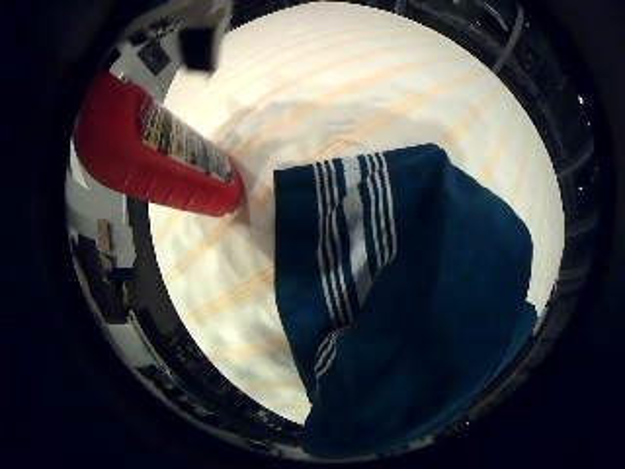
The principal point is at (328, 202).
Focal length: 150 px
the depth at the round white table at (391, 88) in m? 0.164 m
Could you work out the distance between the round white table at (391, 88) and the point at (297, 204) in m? 0.191 m
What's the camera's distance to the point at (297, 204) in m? 0.124 m
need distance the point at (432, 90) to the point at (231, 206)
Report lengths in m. 0.302 m
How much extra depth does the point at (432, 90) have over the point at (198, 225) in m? 0.033 m
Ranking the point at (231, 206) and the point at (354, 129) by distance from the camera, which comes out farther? the point at (354, 129)
